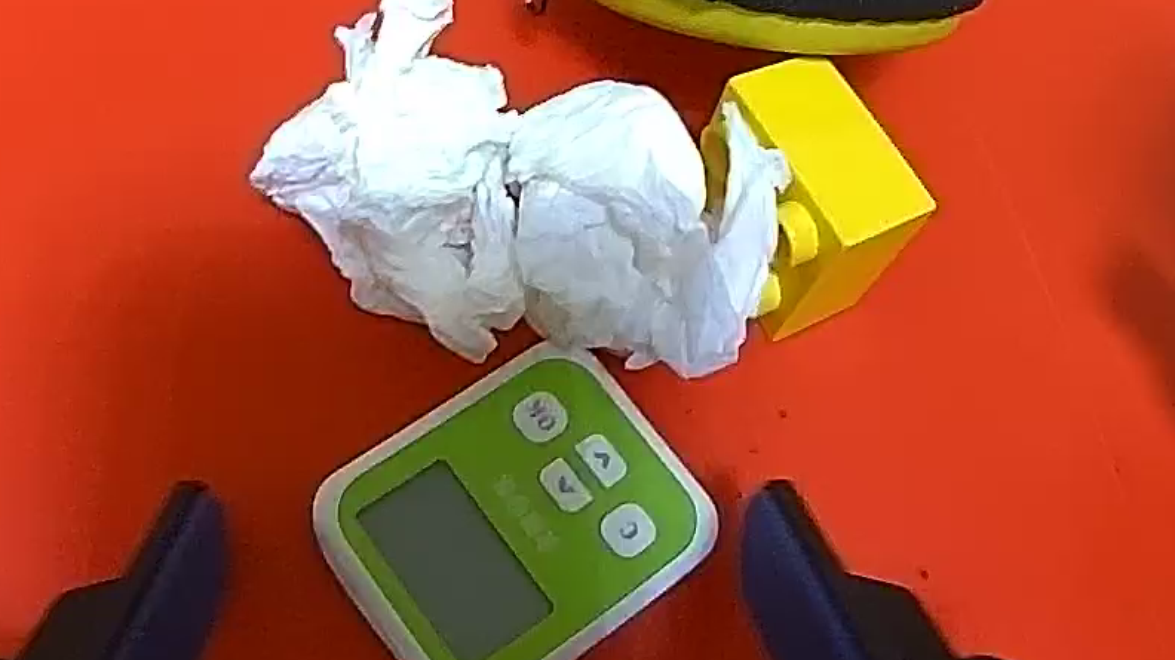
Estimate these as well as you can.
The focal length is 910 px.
The green timer measures 47mm across.
distance from the yellow block seen at 850,203 to the green timer seen at 530,512 is roughly 62mm
